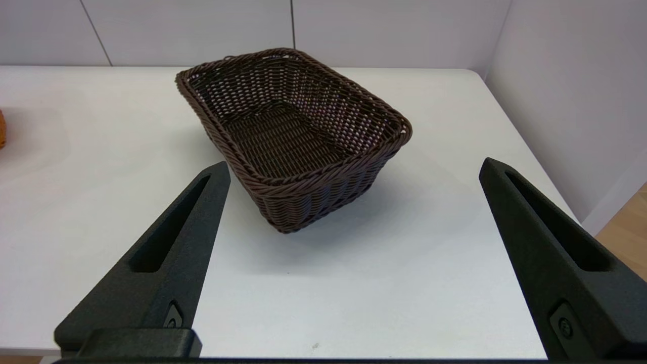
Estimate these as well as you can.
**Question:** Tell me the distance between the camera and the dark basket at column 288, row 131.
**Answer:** roughly 50.3 centimetres

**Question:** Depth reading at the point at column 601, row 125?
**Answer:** roughly 39.3 centimetres

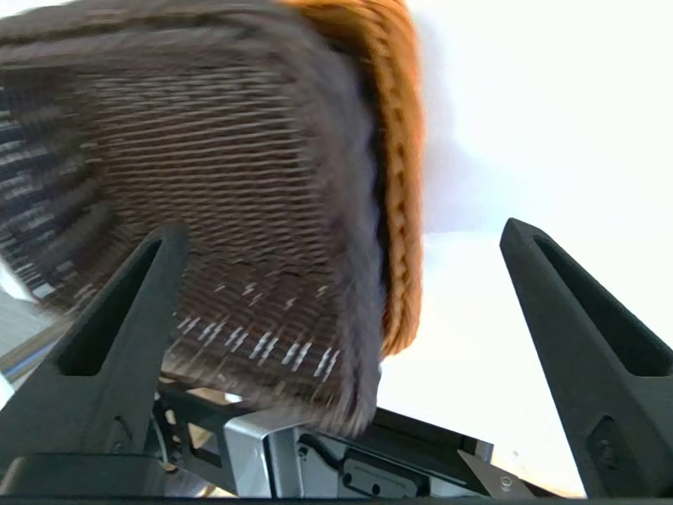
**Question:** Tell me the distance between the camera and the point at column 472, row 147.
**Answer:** roughly 28.7 centimetres

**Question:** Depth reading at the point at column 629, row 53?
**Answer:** roughly 23.8 centimetres

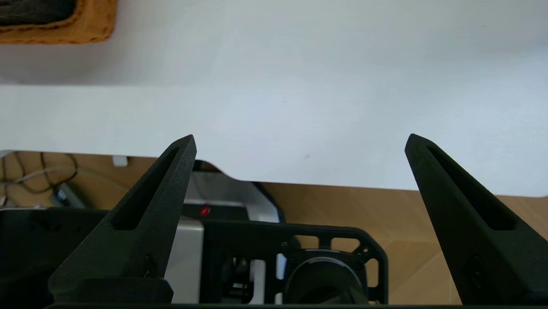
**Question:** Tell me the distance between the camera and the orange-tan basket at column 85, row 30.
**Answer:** roughly 37.3 centimetres

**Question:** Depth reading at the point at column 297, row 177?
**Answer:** roughly 34.8 centimetres

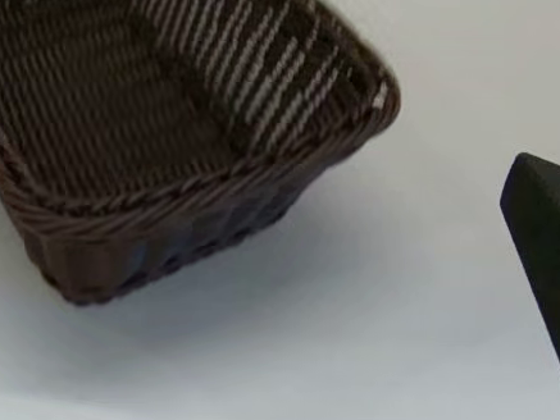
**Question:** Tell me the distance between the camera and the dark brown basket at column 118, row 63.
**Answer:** roughly 51.6 centimetres

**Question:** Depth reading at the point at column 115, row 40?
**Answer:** roughly 53.2 centimetres

